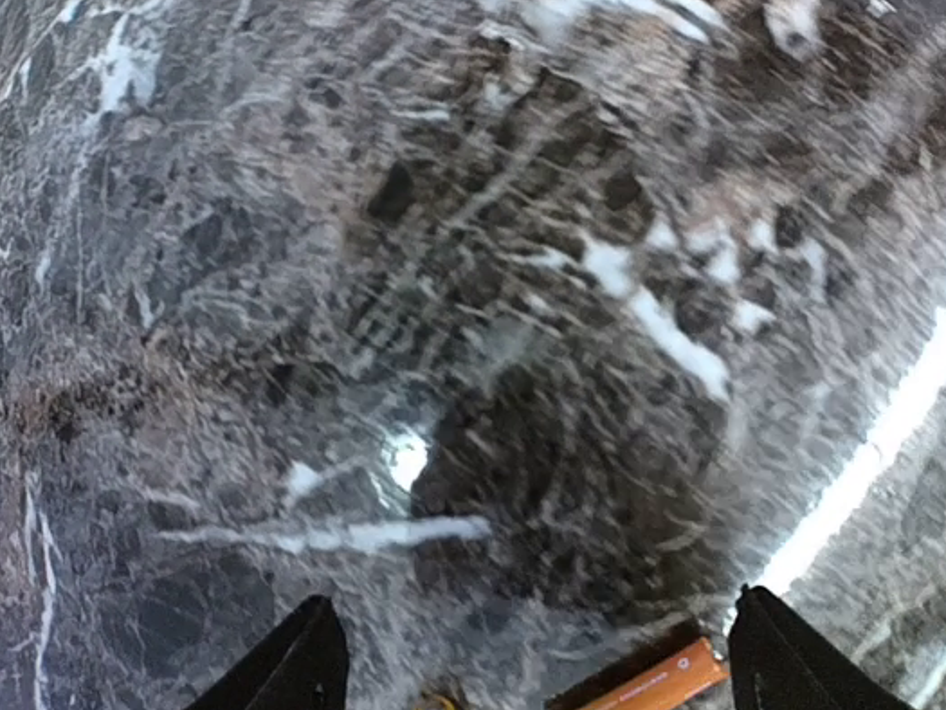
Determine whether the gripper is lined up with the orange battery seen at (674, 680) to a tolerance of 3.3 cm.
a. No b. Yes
a
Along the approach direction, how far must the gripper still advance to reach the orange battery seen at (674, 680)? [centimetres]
0.7 cm.
